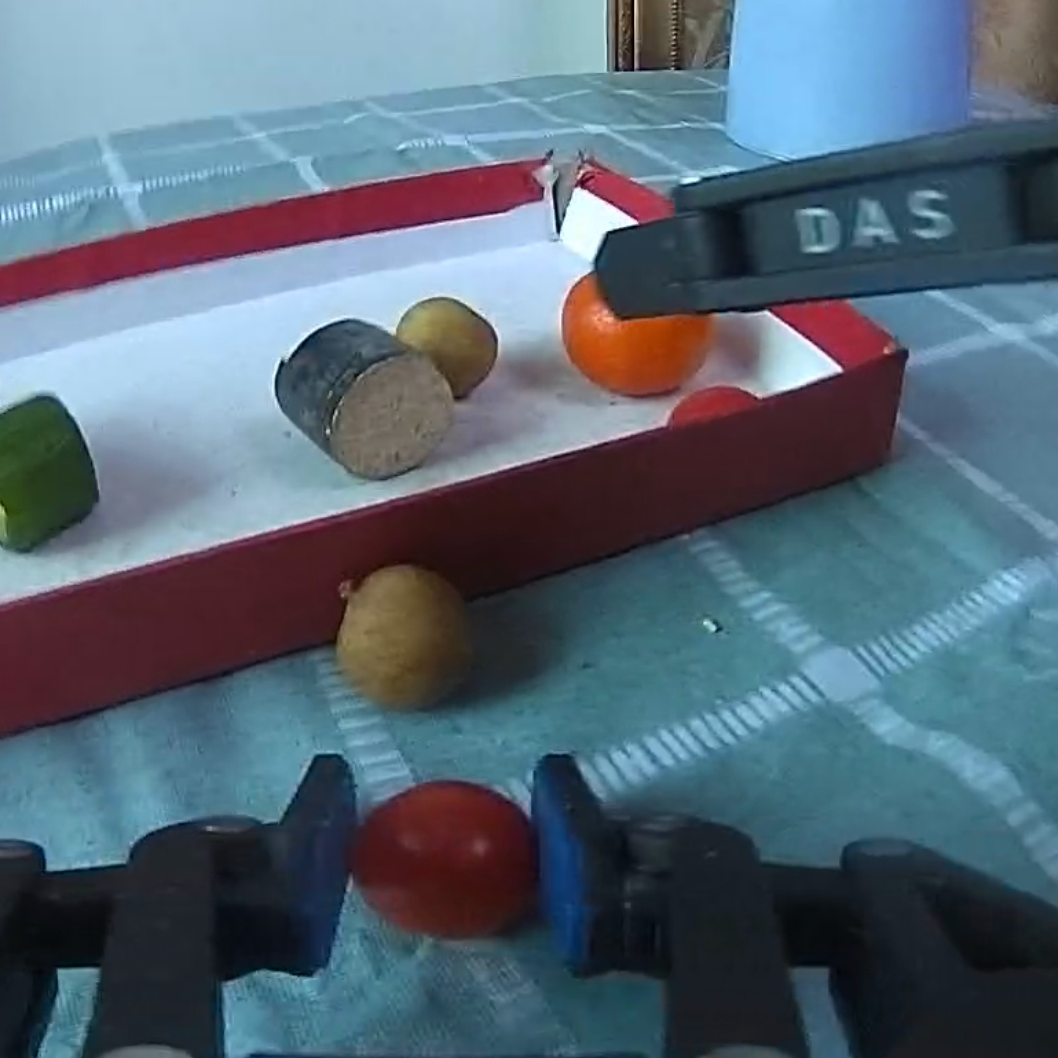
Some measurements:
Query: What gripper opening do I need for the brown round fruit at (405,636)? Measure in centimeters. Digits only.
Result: 2.5
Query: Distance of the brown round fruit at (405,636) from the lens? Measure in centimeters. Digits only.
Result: 18.5
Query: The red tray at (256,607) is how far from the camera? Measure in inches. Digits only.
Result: 7.7
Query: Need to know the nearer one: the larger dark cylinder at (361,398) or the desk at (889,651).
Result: desk
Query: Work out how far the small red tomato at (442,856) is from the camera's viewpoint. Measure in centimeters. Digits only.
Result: 13.4
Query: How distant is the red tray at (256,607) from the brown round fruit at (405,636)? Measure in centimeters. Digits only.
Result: 3.1
